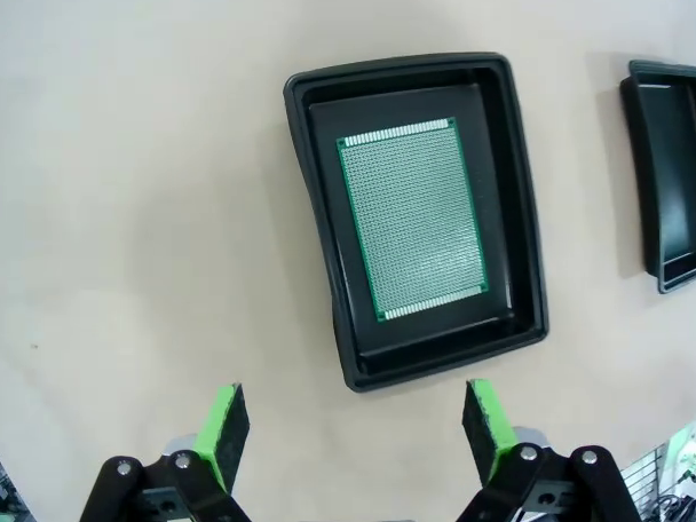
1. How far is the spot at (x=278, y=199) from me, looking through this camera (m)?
0.250 metres
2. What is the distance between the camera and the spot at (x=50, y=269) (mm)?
235 millimetres
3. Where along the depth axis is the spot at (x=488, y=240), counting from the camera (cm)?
26.9 centimetres
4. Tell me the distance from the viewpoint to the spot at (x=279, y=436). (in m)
0.271 metres
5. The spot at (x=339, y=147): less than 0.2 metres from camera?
no
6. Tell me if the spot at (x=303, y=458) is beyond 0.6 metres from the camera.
no
